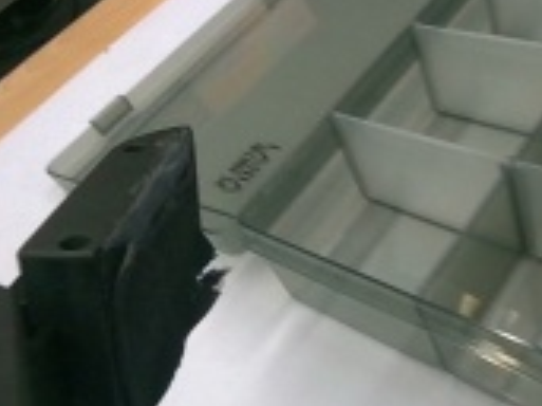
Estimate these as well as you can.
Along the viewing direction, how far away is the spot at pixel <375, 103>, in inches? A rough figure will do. 9 inches.
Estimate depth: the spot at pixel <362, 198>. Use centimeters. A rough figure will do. 24 centimeters.
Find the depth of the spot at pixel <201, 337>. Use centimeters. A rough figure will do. 24 centimeters.
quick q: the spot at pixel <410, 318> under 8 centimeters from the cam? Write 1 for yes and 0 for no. 0
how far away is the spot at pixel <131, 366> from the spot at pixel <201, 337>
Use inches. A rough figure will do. 6 inches.
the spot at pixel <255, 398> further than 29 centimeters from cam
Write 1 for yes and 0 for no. 0
